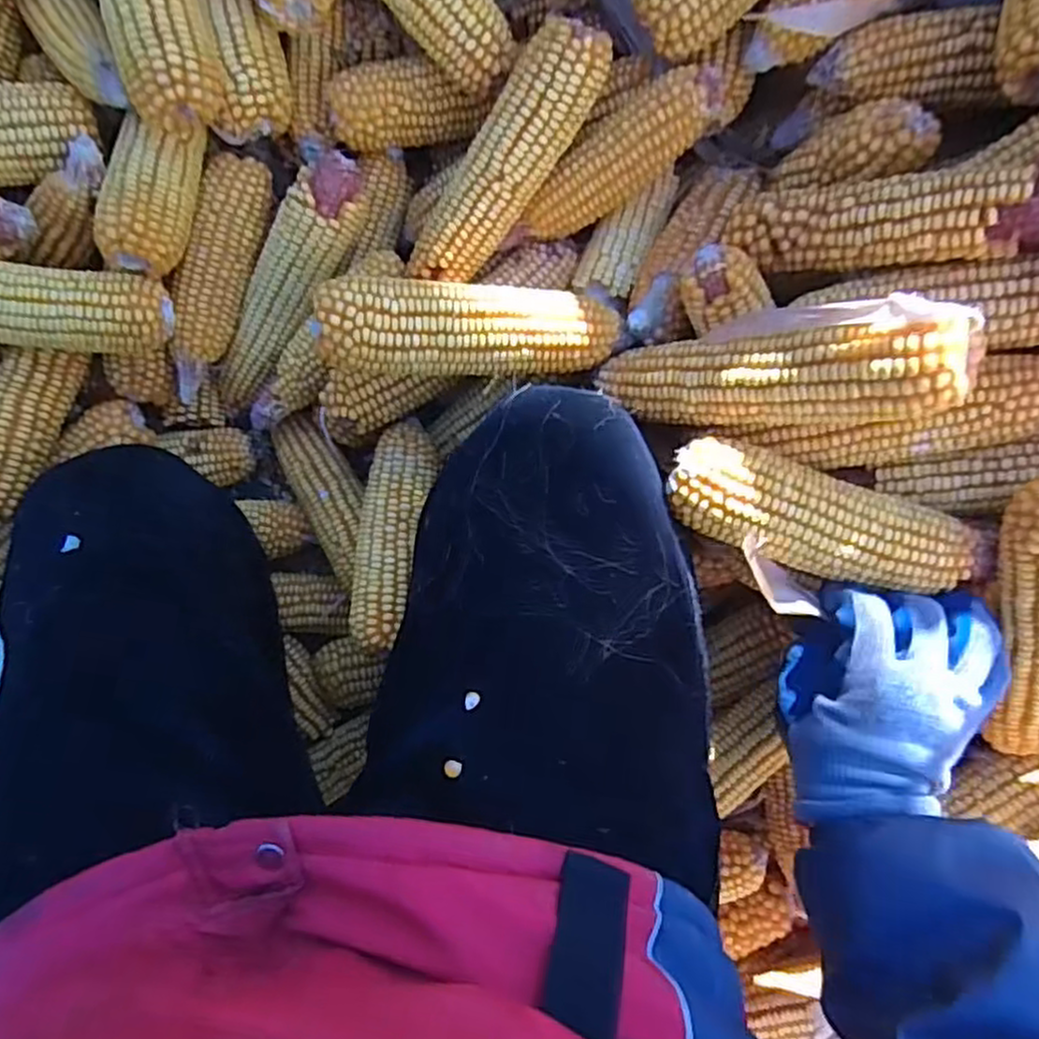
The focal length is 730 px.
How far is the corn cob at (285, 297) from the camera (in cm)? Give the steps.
Opposite edges: (350, 158), (226, 407)
True size ≈ 20.1 cm
Size in the image = √((350 − 226)² + (407 − 158)²) = 278 px
Distance = focal length × true size ÷ size in the image = 730 × 20.1 ÷ 278 = 52.8 cm
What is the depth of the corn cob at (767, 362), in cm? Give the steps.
Opposite edges: (597, 387), (984, 340)
True size ≈ 21.8 cm
Size in the image = √((984 − 597)² + (387 − 340)²) = 390 px
Distance = focal length × true size ÷ size in the image = 730 × 21.8 ÷ 390 = 40.8 cm
